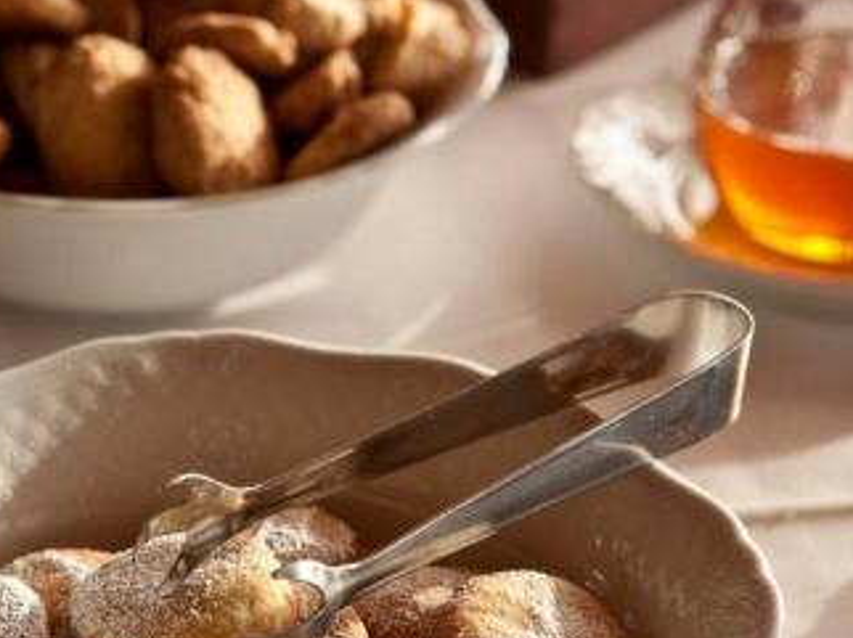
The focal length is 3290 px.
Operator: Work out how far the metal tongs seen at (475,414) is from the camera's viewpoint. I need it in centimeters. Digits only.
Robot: 75.7
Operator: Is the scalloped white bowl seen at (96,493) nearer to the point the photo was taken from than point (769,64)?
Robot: Yes
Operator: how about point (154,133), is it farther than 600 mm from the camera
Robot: Yes
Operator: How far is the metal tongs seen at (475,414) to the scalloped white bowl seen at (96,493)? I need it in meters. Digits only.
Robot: 0.098
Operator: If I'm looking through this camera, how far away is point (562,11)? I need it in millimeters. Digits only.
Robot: 1058
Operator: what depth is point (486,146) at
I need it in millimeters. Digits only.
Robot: 1039
